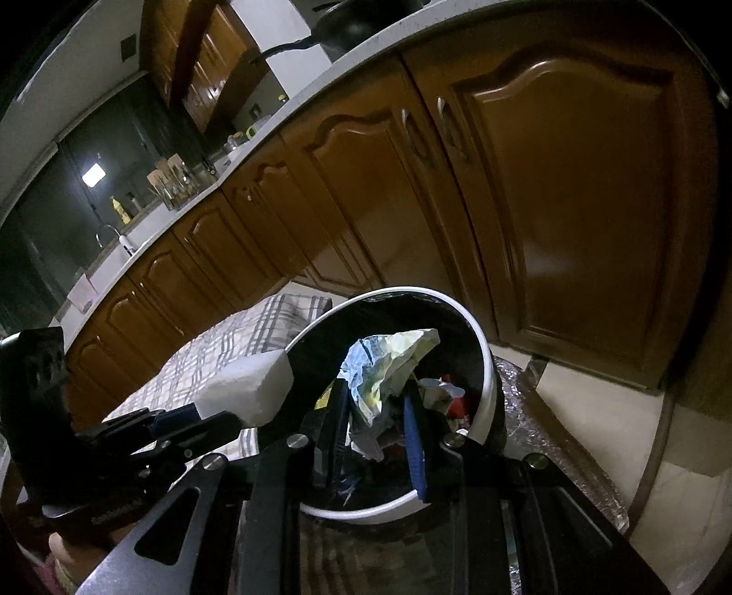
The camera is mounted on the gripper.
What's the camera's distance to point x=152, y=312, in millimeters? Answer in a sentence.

The depth is 1192 millimeters.

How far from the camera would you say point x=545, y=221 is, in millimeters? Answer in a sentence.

It's about 375 millimeters away.

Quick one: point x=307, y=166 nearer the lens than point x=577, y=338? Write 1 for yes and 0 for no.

0

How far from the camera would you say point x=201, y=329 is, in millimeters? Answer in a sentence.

I'd say 1397 millimeters.

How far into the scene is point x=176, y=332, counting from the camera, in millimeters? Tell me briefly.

Depth: 1304 millimeters.

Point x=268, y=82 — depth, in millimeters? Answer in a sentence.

I'd estimate 1158 millimeters.

